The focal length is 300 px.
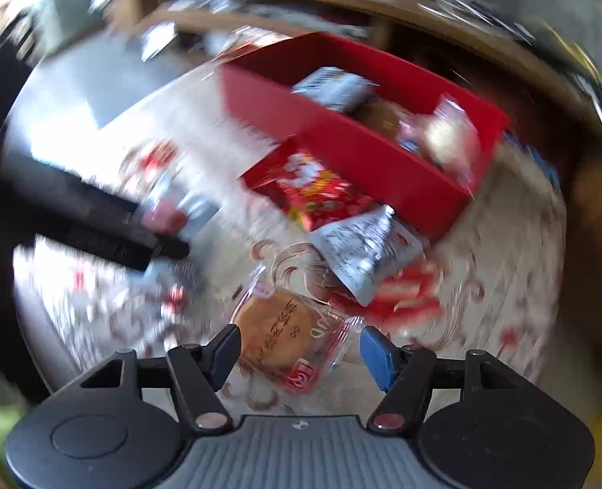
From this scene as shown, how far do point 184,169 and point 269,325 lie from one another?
0.624ft

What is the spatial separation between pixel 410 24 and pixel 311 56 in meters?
0.151

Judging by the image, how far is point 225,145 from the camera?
305mm

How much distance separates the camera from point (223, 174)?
28.4 centimetres

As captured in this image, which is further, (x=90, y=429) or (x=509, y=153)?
(x=509, y=153)

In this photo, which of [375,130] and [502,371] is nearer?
[502,371]

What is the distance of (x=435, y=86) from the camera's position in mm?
310

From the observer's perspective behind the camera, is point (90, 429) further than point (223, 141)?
No

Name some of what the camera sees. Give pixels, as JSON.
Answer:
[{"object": "clear-wrapped round bread", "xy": [281, 337]}]

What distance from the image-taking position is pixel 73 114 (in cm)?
99.8

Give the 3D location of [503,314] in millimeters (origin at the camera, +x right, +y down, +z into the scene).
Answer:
(177, 59, 216)

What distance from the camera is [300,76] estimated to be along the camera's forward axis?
14.92 inches

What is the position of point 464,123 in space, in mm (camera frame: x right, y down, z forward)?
(162, -123, 252)

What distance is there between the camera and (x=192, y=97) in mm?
358

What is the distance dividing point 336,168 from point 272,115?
0.086 meters

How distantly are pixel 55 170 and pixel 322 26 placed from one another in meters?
0.460

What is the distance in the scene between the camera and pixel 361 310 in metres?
0.220

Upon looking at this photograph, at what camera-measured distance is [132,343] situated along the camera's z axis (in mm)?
198
